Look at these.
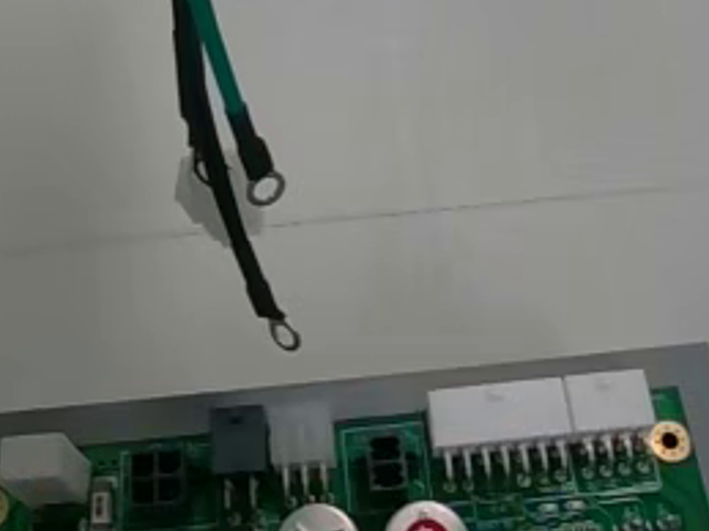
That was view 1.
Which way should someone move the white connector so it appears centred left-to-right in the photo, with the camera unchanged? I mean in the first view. Left.
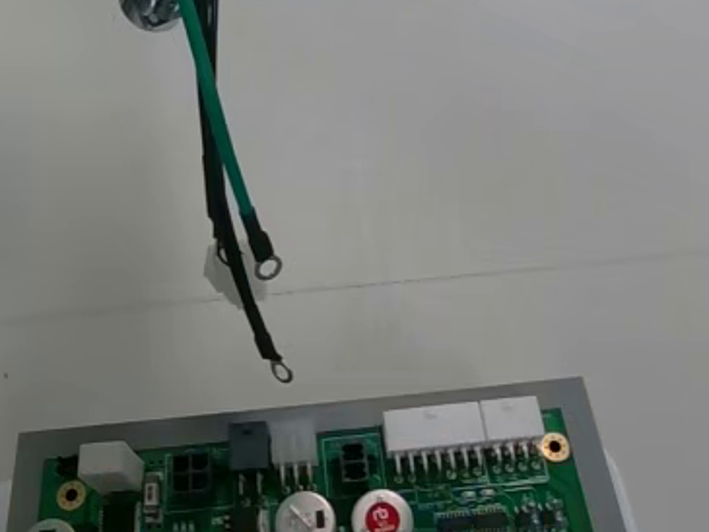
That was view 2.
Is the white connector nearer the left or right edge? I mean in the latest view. Right.
